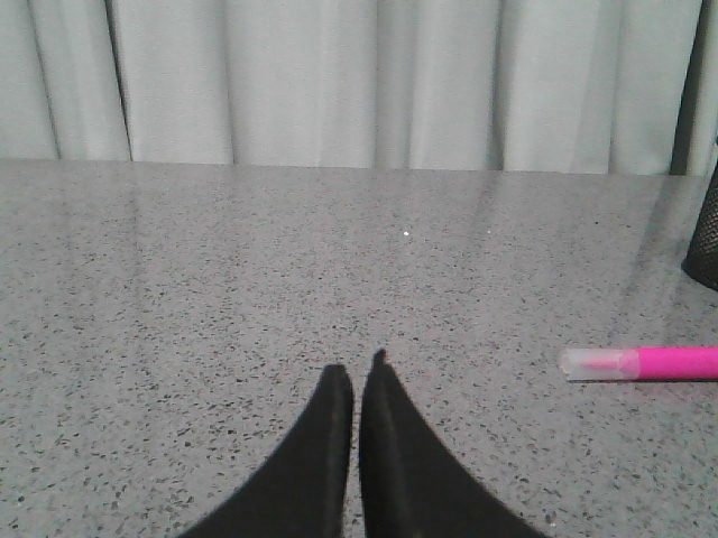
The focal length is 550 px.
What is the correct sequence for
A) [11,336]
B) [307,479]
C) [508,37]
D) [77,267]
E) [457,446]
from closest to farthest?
[307,479] < [457,446] < [11,336] < [77,267] < [508,37]

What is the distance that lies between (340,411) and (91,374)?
8.28 inches

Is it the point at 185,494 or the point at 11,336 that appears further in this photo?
the point at 11,336

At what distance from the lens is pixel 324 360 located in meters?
0.279

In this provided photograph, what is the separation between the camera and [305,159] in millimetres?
626

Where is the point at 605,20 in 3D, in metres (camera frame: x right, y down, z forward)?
(0.259, -0.238, 0.588)

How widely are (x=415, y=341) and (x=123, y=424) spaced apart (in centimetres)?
14.7

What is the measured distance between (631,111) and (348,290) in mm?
513

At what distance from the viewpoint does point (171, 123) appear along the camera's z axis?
584 millimetres

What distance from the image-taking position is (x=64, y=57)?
552mm

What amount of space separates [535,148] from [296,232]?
1.140 ft

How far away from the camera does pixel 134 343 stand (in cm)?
28.5

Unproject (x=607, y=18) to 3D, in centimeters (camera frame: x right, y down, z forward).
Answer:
(26.2, -24.1, 58.9)

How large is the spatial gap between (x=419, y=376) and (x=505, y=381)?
0.042 m

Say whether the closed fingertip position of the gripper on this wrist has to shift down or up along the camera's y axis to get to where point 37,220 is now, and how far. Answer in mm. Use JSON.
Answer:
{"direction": "up", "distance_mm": 54}

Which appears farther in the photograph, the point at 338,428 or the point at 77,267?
the point at 77,267

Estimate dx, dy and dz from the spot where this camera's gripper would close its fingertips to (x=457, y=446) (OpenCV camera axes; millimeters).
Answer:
(41, 49, 113)

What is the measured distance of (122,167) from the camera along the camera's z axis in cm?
57.4

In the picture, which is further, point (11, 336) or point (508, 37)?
point (508, 37)

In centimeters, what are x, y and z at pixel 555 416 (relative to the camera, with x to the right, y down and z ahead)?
(8.8, 7.6, 25.0)

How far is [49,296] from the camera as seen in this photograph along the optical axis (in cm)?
32.5

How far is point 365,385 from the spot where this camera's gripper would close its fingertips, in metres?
0.017

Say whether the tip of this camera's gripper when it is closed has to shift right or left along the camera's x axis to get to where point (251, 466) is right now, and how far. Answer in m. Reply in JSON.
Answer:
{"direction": "left", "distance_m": 0.041}

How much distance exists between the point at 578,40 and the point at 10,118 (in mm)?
593

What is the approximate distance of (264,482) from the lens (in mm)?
71

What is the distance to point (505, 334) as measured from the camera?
312 mm

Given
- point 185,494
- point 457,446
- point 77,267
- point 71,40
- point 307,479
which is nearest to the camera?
point 307,479
